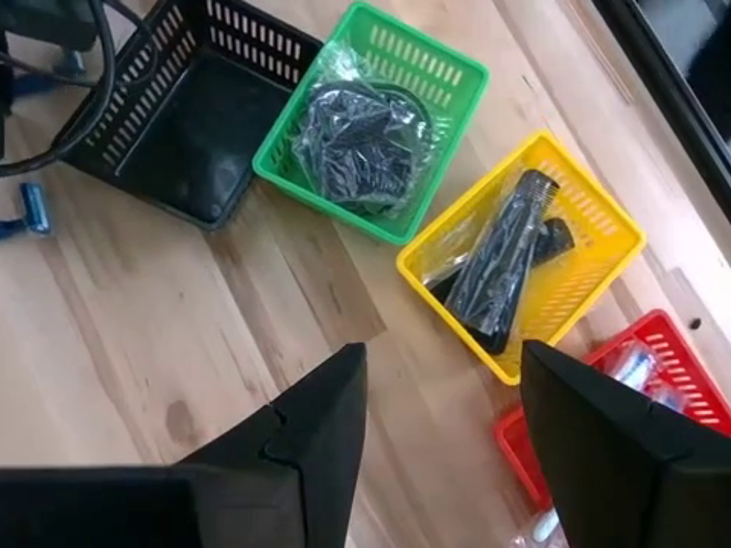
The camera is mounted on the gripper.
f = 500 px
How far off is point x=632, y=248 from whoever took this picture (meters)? 0.338 meters
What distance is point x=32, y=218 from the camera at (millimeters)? 337 millimeters
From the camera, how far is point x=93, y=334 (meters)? 0.343 meters
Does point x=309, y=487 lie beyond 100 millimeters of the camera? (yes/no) No
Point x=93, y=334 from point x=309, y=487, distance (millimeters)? 330 millimeters
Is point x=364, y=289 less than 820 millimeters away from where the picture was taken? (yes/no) Yes
